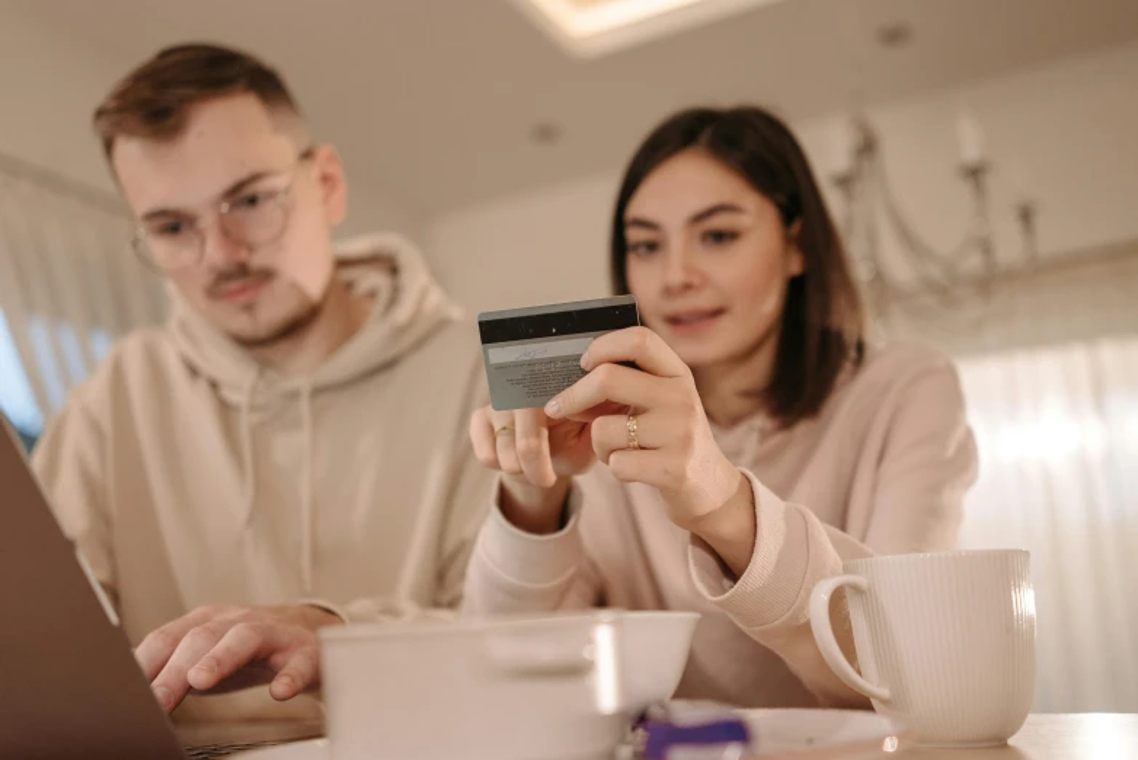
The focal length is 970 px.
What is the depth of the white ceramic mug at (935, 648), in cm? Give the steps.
Edge pixels: (813, 636), (1035, 636)
True size ~ 10.8 cm
Apparent size = 1035 - 813 = 222 px
Distance = focal length * true size / apparent size = 970 * 10.8 / 222 = 47.2 cm
